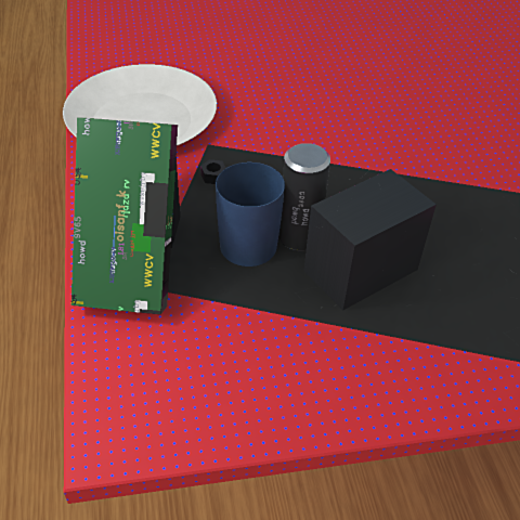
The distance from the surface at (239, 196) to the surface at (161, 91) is 33.2 cm.
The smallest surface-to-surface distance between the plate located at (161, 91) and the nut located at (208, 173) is 4.3 cm.
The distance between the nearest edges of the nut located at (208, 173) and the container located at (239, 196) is 8.8 cm.
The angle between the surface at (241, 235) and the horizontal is 88°.
